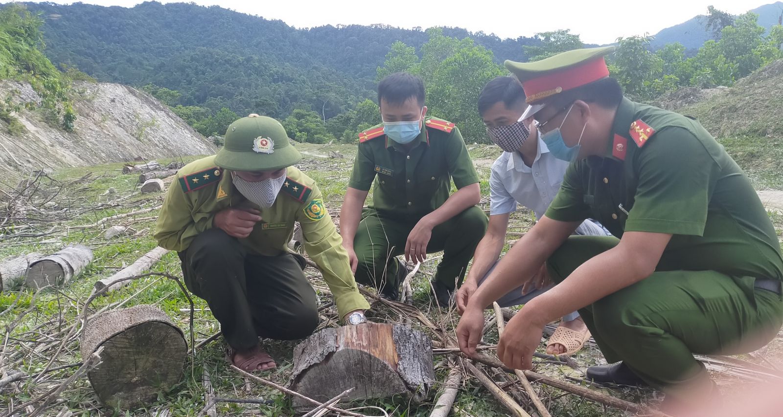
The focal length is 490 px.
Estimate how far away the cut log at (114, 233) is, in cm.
613.3
